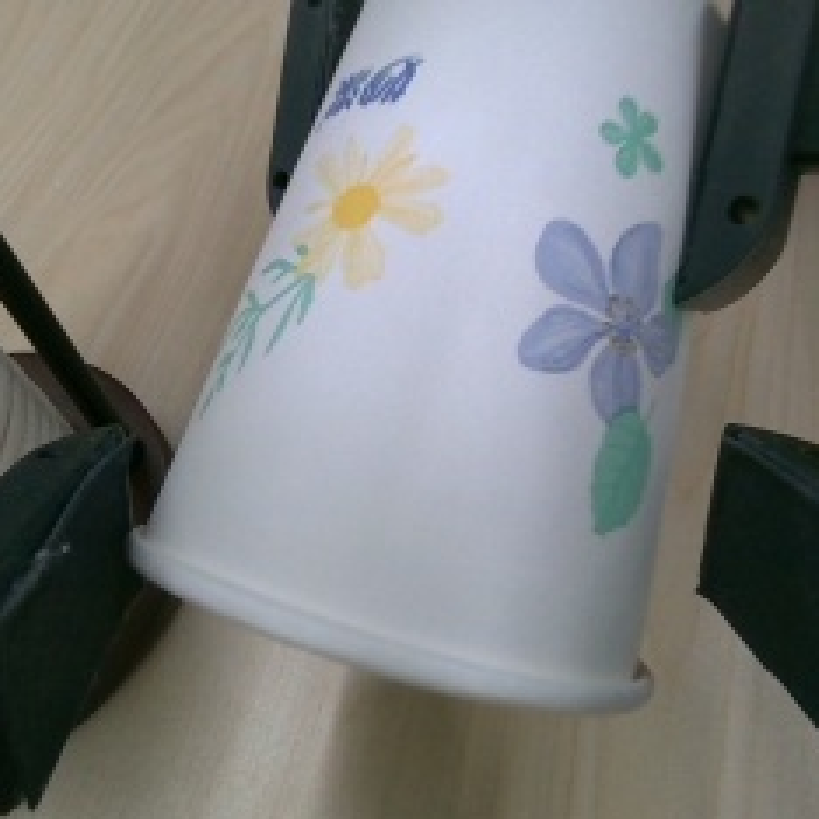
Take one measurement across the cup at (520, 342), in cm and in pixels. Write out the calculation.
Physical span ≈ 5.1 cm
Edge pixels: (239, 313), (681, 360)
Span in pixels = √((681 − 239)² + (360 − 313)²) = 444 px
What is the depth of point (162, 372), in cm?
20.9
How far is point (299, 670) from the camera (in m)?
0.159
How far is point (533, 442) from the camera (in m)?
0.074
